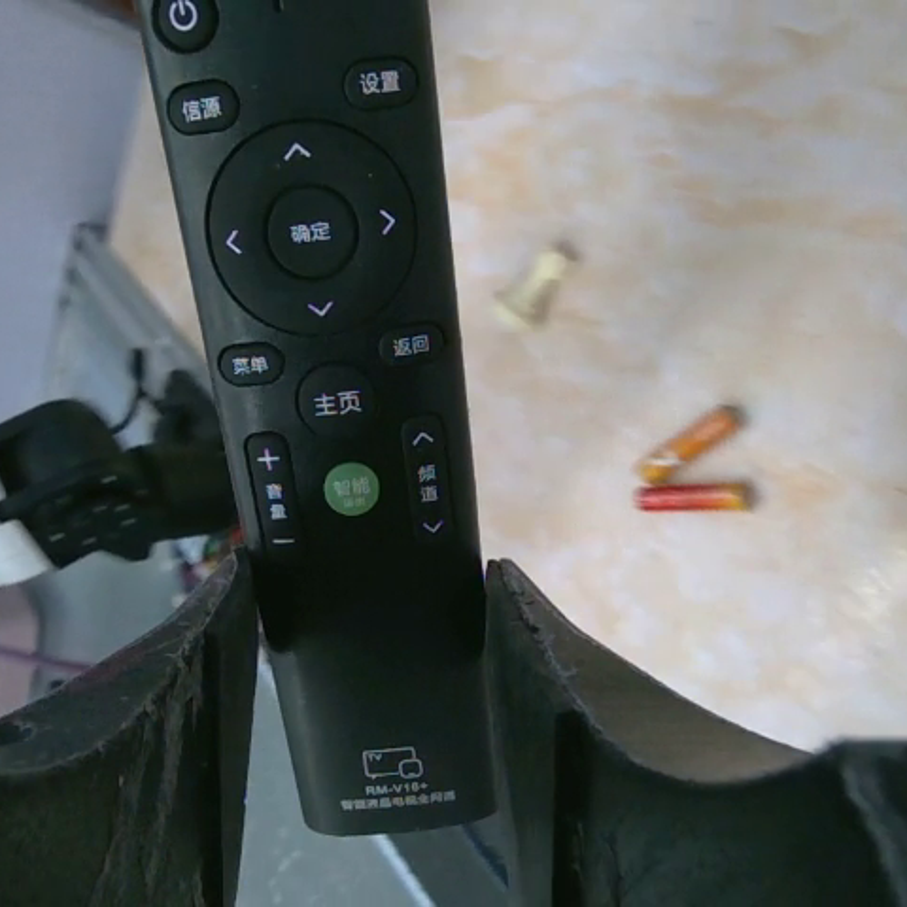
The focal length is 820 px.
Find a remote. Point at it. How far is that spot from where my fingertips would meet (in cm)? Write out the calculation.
Where the fingertips would meet: at (377, 571), depth ~ 14.9 cm
Remote: at (324, 286), depth ~ 11.8 cm
Ahead = object depth - fingertip depth = 11.8 - 14.9 = -3.1 cm
Right of the fingertips ~ -0.7 cm
Down from the fingertips ~ -4.5 cm
Total distance = sqrt(ahead**2 + right**2 + down**2) = sqrt((-3.1)**2 + (-0.7)**2 + (-4.5)**2) = 5.5 cm
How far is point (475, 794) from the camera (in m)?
0.146
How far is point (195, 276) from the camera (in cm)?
11.8
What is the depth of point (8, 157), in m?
0.639
